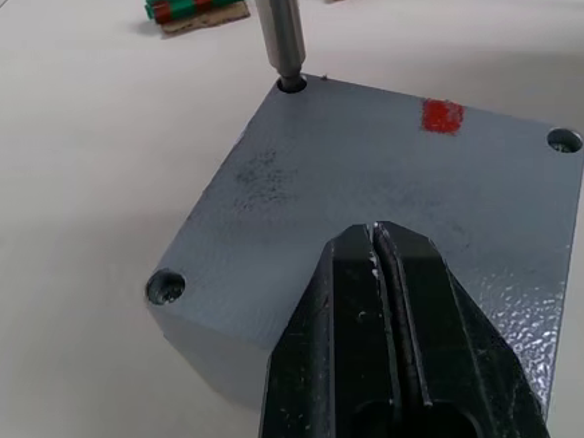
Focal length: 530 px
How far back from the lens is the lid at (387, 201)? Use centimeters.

10.9 centimeters.

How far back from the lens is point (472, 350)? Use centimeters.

6.4 centimeters.

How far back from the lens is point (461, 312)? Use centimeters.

7.1 centimeters.

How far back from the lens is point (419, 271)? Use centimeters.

7.9 centimeters.

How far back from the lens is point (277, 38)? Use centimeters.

11.6 centimeters.

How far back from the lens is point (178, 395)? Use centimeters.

13.8 centimeters.

